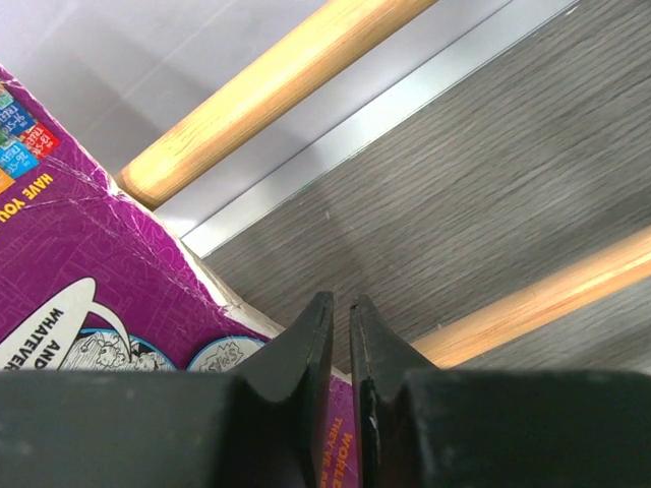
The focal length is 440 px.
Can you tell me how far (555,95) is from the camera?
196 mm

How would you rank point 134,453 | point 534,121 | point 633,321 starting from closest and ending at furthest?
point 134,453, point 633,321, point 534,121

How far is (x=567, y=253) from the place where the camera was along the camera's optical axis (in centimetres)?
18.9

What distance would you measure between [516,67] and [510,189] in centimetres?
5.9

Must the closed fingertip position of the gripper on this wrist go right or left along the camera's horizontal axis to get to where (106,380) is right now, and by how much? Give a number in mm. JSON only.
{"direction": "left", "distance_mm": 22}

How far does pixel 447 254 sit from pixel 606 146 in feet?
0.276

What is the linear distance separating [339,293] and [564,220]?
0.115 meters

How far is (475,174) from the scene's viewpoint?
20.9cm

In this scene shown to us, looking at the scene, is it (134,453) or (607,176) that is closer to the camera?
(134,453)

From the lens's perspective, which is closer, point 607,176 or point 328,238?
point 607,176

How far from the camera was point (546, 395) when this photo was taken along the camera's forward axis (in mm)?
32

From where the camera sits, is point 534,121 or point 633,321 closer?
point 633,321

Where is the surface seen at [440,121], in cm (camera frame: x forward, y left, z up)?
(21.8, -5.8, 6.1)

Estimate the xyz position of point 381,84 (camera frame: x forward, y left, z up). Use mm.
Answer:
(229, -30, 83)

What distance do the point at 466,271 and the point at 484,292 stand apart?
0.50 inches

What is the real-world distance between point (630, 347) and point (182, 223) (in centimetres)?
24.5

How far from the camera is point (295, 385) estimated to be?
73 mm

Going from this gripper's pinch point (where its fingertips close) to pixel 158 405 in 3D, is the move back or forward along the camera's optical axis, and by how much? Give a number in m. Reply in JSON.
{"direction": "back", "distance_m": 0.116}

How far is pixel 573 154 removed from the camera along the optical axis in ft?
0.628

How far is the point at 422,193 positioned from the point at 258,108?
0.120m

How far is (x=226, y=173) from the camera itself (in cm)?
25.1

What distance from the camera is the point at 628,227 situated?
0.590 feet

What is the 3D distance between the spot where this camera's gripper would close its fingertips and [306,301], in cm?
9.5

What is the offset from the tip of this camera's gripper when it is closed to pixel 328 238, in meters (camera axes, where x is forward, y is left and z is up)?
(0.091, 0.003, 0.023)

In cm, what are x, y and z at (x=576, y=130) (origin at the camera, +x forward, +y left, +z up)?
(19.2, -11.3, 5.1)

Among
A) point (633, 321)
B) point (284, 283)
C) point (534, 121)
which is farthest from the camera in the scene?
point (284, 283)

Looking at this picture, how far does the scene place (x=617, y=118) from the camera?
0.185m
